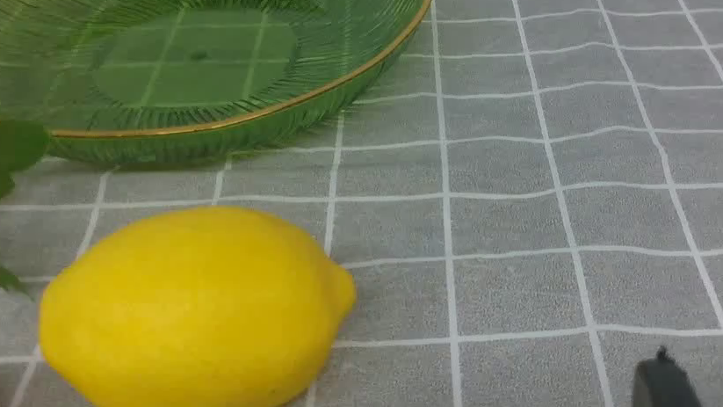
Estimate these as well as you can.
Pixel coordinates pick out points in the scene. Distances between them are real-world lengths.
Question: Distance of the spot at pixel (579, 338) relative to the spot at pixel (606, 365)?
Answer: about 1.4 centimeters

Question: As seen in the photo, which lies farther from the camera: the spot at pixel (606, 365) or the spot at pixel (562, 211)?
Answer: the spot at pixel (562, 211)

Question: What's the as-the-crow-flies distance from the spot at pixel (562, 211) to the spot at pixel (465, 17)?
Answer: about 17.1 centimeters

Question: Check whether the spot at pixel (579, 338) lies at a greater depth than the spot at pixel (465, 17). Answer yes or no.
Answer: no

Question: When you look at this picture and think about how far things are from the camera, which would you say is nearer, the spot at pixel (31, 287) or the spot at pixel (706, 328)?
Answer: the spot at pixel (706, 328)

